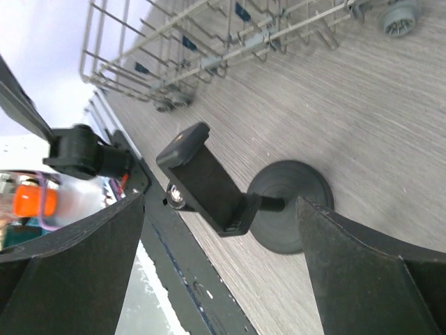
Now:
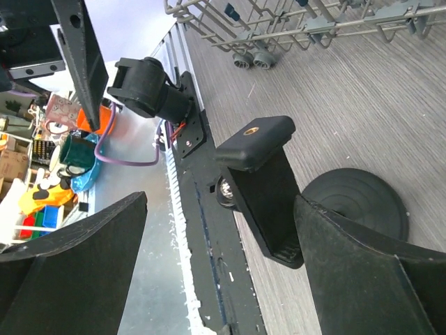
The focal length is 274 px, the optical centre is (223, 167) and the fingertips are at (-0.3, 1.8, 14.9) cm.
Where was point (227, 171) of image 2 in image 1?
[169, 171]
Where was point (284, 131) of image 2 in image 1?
[202, 132]
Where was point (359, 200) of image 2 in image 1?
[289, 183]
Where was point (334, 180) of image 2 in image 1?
[266, 175]
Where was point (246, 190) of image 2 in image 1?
[186, 182]
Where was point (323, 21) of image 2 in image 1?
[213, 58]
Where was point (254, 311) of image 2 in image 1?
[239, 315]
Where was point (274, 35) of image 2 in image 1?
[182, 78]
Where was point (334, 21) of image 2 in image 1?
[220, 56]
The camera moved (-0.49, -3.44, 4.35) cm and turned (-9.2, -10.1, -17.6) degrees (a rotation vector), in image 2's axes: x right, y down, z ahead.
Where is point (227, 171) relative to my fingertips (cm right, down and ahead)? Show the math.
Same point in image 1: (169, 171)
Lens distortion: small
Corrected for the turn = (169, 171) rotated by (9.2, 10.1, 17.6) degrees = (225, 118)
Disparity in y = 118 - 171 = -53 px
Pixels from centre = 118 - 167 = -49 px
Depth = (focal length * move down - pixels from centre * move ahead) / disparity = (274 * (-3.44) - (-49) * 4.35) / (-53) = (-942.56 - (-213.15)) / (-53) = -729.41 / (-53) = 13.8 cm
Right of the camera = (x - centre x) * depth / focal length = (227 - 223) * 13.8 / 274 = 0.2 cm
Down from the camera = (y - centre y) * depth / focal length = (171 - 167) * 13.8 / 274 = 0.2 cm
From the fingertips = (right, down, depth) - fingertips = (0.2, 0.2, 13.8) - (-0.3, 1.8, 14.9) = (0.5, -1.6, -1.1) cm
If I closed now, would that point be between the fingertips? no
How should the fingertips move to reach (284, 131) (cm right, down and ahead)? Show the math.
Same point in image 1: (202, 132)
Lens distortion: small
Corrected for the turn = (202, 132) rotated by (9.2, 10.1, 17.6) degrees = (269, 89)
Disparity in y = 89 - 131 = -42 px
Pixels from centre = 89 - 167 = -78 px
Depth = (focal length * move down - pixels from centre * move ahead) / disparity = (274 * (-3.44) - (-78) * 4.35) / (-42) = (-942.56 - (-339.3)) / (-42) = -603.26 / (-42) = 14.4 cm
Right of the camera = (x - centre x) * depth / focal length = (284 - 223) * 14.4 / 274 = 3.2 cm
Down from the camera = (y - centre y) * depth / focal length = (131 - 167) * 14.4 / 274 = -1.9 cm
From the fingertips = (right, down, depth) - fingertips = (3.2, -1.9, 14.4) - (-0.3, 1.8, 14.9) = (3.5, -3.7, -0.5) cm
If I closed now, would that point be between the fingertips? no
